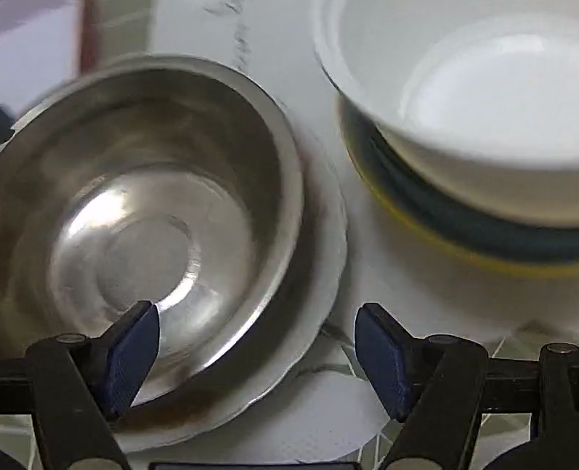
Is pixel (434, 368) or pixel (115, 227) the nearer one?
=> pixel (434, 368)
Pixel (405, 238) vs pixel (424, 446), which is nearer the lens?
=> pixel (424, 446)
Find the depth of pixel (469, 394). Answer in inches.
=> 3.1 inches
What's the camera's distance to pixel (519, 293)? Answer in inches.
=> 8.4 inches
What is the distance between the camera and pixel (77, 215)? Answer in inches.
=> 10.5 inches
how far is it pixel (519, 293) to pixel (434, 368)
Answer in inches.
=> 5.3 inches
